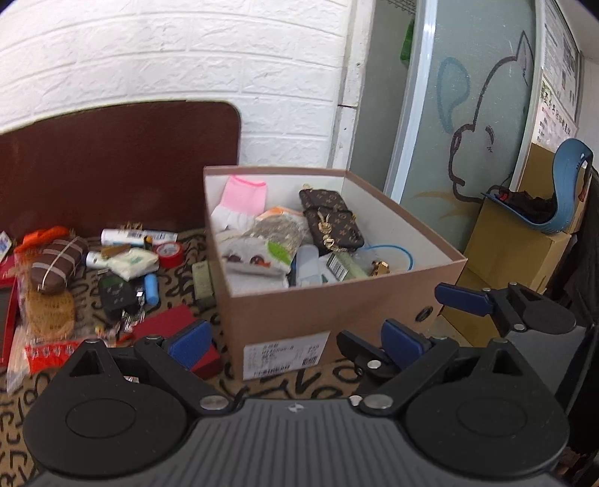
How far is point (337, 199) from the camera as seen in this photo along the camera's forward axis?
17.67 inches

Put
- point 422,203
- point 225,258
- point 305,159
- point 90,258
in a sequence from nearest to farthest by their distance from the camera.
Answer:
point 225,258 → point 90,258 → point 305,159 → point 422,203

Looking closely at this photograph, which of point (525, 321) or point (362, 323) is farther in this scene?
point (362, 323)

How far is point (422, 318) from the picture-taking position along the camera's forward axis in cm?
30.5

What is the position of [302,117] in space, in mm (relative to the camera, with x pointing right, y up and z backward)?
(15, 267, -496)

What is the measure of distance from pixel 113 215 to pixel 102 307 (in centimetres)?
18.5

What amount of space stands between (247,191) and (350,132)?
262 millimetres

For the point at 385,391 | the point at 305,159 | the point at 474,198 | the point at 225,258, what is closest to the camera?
the point at 385,391

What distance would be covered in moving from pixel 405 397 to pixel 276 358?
197 millimetres

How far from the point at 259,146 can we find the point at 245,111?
0.246 ft

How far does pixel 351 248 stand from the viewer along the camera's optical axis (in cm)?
37.0

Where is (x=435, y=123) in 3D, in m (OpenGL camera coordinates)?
(0.365, 0.337, -0.595)

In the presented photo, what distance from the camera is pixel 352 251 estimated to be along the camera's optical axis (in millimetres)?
376

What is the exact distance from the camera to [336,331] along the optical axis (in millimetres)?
251

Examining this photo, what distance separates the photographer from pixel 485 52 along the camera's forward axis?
517mm

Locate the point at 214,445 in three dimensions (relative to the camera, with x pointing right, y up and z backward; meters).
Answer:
(-0.016, -0.039, -0.046)

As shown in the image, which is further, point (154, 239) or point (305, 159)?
point (305, 159)

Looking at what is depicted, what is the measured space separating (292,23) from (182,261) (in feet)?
1.515

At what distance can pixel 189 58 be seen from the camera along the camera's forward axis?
35.5 cm

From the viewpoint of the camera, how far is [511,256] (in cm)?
71.3

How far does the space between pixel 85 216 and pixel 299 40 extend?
497mm

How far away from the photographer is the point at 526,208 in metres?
0.645

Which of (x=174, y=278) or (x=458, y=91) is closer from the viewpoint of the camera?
(x=174, y=278)
